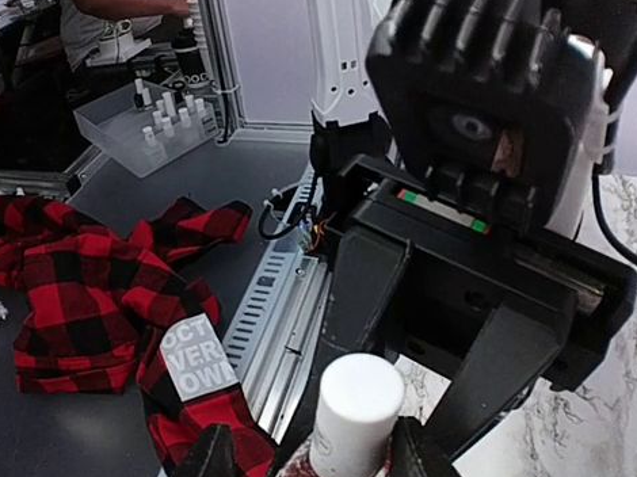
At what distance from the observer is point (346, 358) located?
0.279 feet

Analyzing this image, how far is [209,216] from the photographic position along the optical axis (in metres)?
0.537

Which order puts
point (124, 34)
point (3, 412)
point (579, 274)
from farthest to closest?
1. point (124, 34)
2. point (3, 412)
3. point (579, 274)

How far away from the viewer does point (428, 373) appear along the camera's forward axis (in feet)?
1.374

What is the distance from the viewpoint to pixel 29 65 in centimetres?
248.8

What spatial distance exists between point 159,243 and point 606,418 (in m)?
0.522

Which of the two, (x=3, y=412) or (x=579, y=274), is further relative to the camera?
(x=3, y=412)

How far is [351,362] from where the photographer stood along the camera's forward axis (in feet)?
0.277

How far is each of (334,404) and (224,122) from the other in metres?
0.754

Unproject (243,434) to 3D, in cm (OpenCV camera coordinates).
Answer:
(-5.8, 15.6, 34.7)

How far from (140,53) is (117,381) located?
106.7cm

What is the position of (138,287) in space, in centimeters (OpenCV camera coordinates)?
(-18.2, 5.2, 45.1)

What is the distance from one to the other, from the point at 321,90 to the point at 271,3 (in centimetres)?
30.1

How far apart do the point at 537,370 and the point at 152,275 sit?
0.427m

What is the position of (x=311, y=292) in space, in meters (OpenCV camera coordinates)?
(-0.008, 0.058, 0.510)

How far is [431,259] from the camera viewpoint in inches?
4.90

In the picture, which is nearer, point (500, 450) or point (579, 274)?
point (579, 274)

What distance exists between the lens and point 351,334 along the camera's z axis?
118 mm

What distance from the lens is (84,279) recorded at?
1.460 feet

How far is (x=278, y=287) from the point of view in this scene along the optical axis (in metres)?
0.519

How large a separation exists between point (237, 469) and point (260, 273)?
0.256 metres

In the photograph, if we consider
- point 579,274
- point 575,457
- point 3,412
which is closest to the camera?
point 579,274

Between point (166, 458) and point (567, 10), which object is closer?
point (567, 10)
